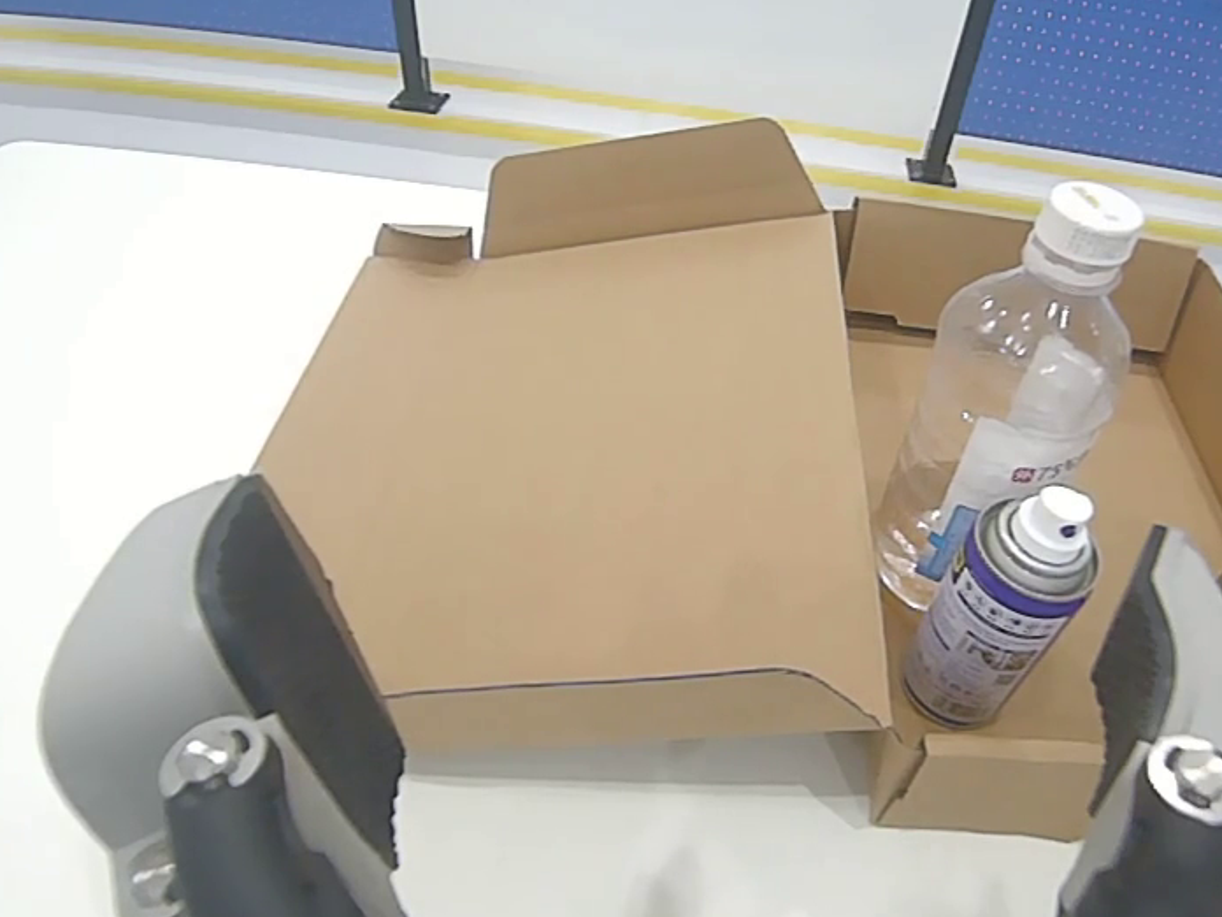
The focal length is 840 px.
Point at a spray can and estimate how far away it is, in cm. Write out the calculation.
Pixel: (1026, 568)
Opposite edges: (951, 575), (1059, 633)
Apparent span = √((1059 − 951)² + (633 − 575)²) = 123 px
True span ≈ 3.9 cm
Depth = focal length × true span ÷ apparent span = 840 × 3.9 ÷ 123 = 26.6 cm
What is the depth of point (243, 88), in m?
2.23
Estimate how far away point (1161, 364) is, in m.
0.50
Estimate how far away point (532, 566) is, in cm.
32.4
